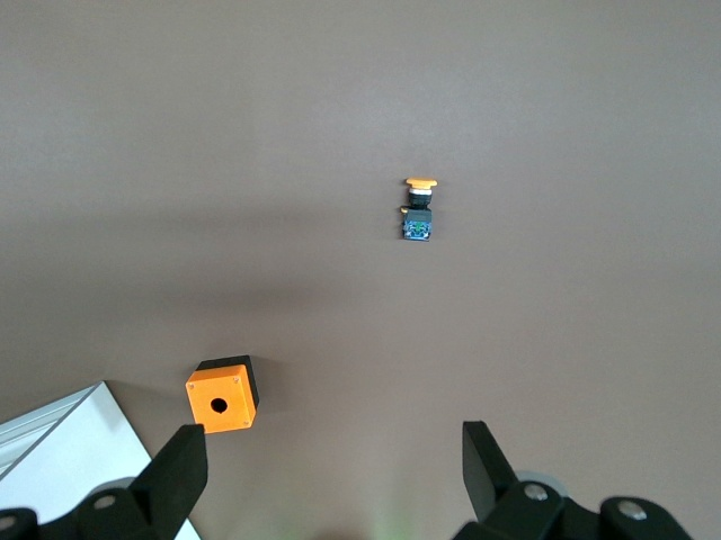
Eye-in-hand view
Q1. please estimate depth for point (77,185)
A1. About 55.0 cm.

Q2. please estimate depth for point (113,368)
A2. About 61.2 cm.

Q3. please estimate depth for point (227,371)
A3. About 57.7 cm.

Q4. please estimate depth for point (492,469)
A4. About 11.7 cm.

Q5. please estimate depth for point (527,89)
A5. About 54.3 cm.

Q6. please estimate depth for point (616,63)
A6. About 53.9 cm.

